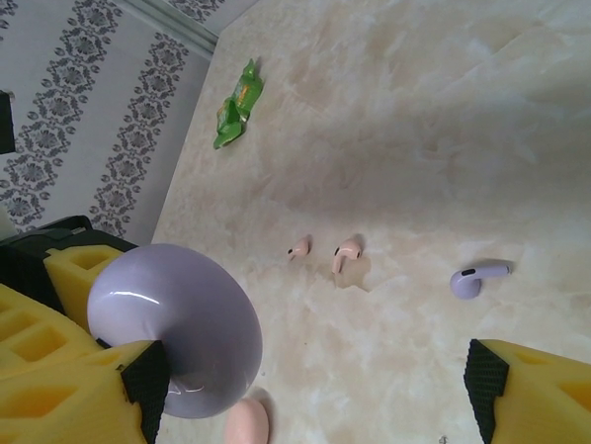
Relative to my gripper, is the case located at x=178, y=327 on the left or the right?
Left
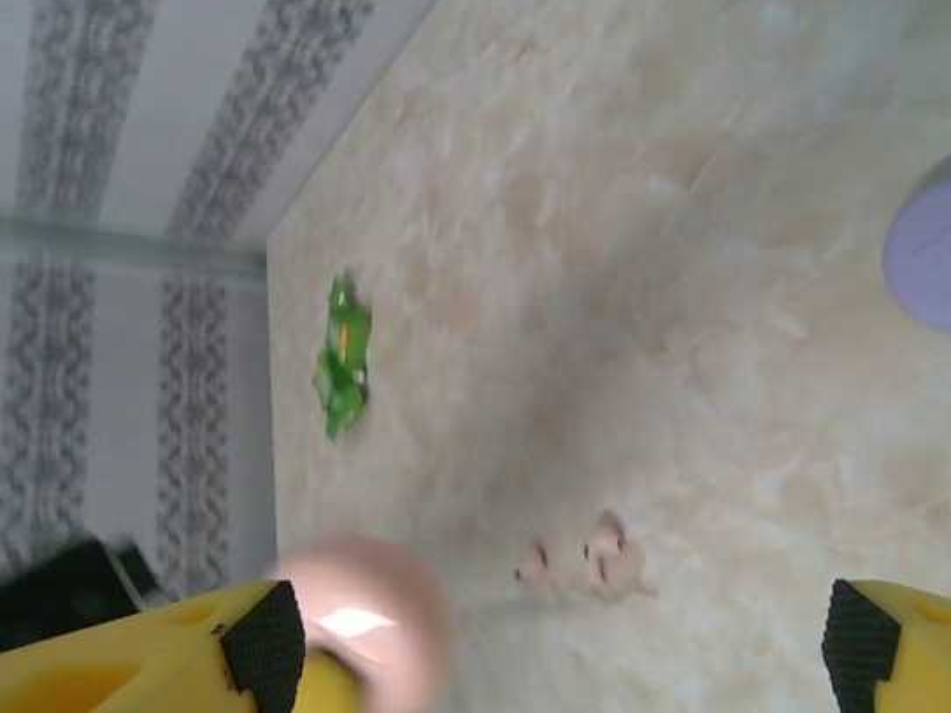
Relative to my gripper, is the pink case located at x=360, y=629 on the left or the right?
Left
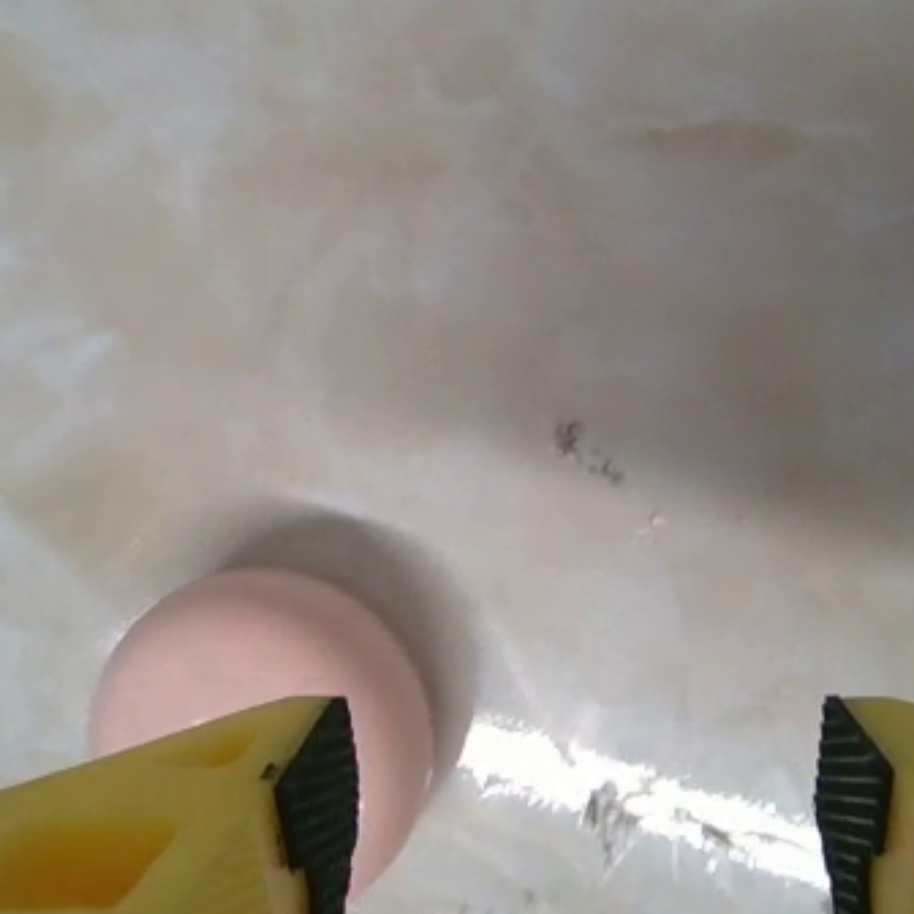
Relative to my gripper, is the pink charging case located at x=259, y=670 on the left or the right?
Left
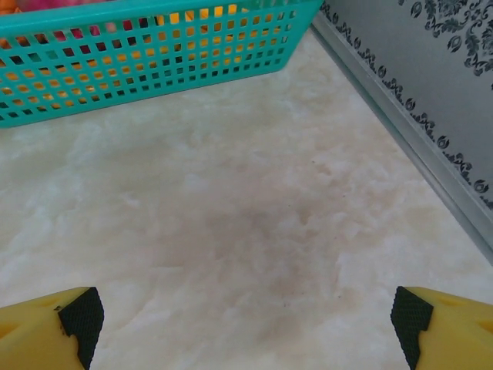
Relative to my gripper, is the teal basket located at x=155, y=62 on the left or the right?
Left
